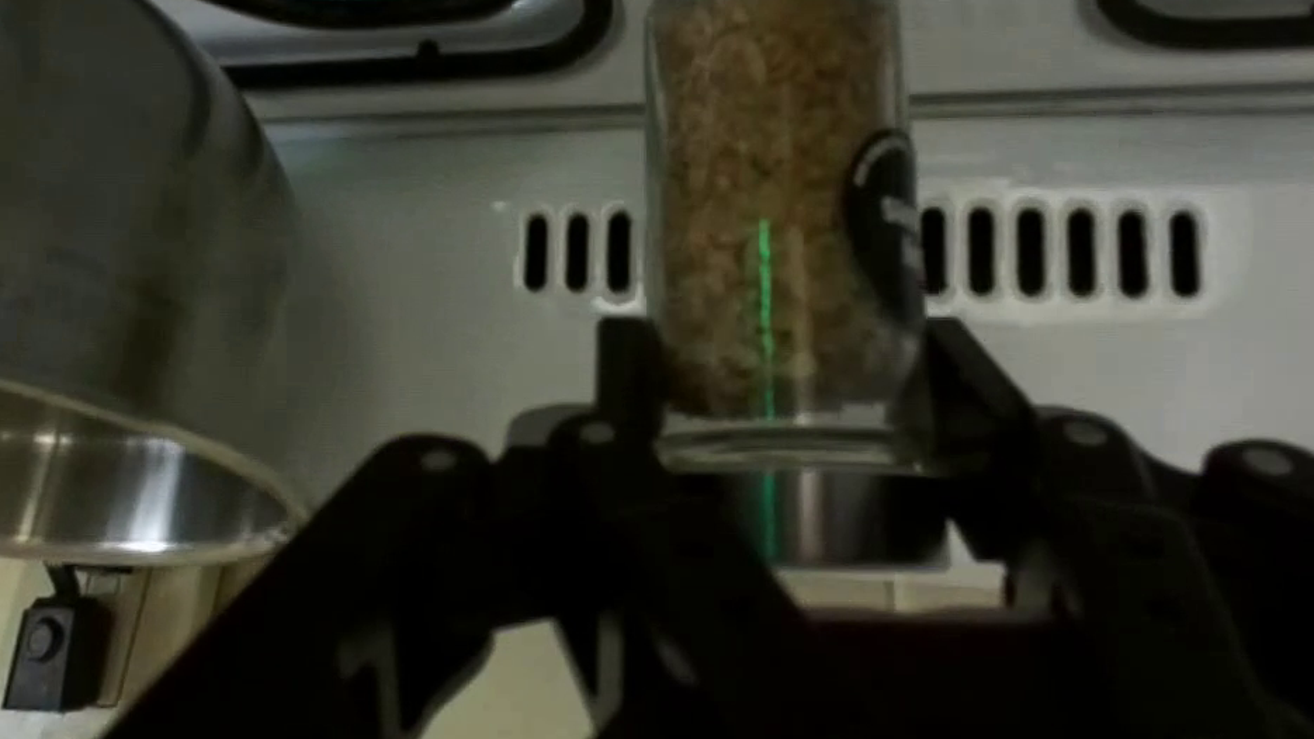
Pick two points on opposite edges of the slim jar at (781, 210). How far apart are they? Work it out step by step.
True size ~ 4.0 cm
Opposite edges: (653, 212), (914, 209)
Size in pixels = sqrt((914 - 653)**2 + (212 - 209)**2) = 261 px
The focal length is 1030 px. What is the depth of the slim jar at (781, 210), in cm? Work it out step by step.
Depth = focal length * true size / size in pixels = 1030 * 4.0 / 261 = 15.8 cm
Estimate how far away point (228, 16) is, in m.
0.252
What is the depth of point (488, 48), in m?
0.256
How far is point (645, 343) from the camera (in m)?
0.152
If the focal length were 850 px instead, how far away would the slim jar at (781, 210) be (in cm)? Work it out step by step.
Depth = focal length * true size / size in pixels = 850 * 4.0 / 261 = 13.0 cm
